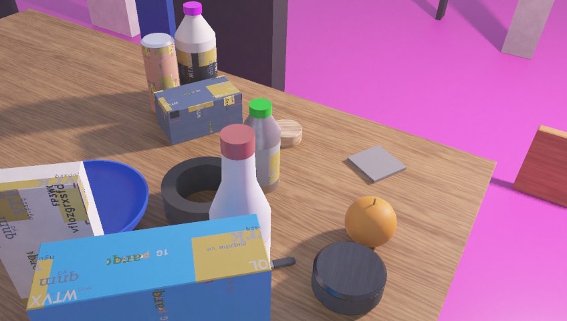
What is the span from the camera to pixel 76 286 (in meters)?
0.32

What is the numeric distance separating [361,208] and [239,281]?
28.1 cm

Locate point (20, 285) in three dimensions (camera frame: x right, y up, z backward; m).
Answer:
(-0.275, -0.130, -0.496)

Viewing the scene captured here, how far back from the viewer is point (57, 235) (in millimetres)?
464

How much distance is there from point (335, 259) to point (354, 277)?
0.03m

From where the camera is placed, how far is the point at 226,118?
79.3 cm

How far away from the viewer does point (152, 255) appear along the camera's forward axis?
345mm

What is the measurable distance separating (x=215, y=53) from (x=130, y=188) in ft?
0.99

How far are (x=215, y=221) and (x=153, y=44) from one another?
0.47 m

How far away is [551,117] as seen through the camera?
2.44 m

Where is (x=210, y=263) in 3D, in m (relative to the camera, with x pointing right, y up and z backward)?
(-0.053, -0.074, -0.341)

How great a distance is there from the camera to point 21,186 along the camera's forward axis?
425 millimetres

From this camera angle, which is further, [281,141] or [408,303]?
[281,141]

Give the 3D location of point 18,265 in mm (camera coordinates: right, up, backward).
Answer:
(-267, -106, -478)

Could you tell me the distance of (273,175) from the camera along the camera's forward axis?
67.3cm

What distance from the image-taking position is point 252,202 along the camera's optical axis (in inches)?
17.04

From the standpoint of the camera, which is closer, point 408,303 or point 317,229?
point 408,303

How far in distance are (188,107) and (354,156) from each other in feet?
0.89

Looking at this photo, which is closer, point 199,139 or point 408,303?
point 408,303

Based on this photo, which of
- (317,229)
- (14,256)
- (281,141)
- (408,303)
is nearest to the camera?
(14,256)

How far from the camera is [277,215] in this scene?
2.143ft

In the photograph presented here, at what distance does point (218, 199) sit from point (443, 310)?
1.30 m

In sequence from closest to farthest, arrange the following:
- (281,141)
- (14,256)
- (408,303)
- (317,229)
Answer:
(14,256) → (408,303) → (317,229) → (281,141)
